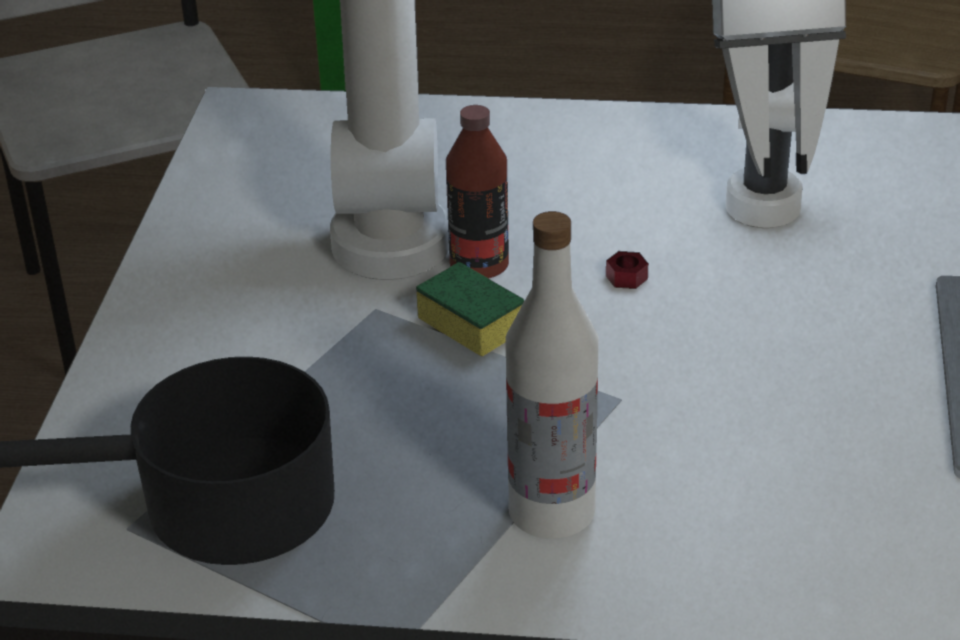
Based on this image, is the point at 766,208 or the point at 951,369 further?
the point at 766,208

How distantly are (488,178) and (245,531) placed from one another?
0.47 meters

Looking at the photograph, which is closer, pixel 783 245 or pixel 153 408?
pixel 153 408

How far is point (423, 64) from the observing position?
410.3 cm

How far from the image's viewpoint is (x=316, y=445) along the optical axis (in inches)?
57.68

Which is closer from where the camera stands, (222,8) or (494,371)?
(494,371)

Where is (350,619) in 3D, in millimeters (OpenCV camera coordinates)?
(-106, 246, 1430)

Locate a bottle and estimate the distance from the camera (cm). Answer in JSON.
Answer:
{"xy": [552, 394], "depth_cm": 140.6}

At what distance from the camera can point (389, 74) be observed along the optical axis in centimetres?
172.4

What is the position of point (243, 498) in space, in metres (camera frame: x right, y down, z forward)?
(-0.195, 0.147, 1.439)

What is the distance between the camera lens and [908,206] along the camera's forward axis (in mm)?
1908

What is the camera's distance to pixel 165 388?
154.0 cm

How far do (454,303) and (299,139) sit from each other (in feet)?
1.44

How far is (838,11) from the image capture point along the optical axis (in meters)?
1.33

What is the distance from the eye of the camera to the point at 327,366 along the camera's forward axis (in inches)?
67.00

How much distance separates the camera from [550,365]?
139.0 centimetres

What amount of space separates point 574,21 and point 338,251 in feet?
8.36

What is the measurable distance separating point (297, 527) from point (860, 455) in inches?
20.15
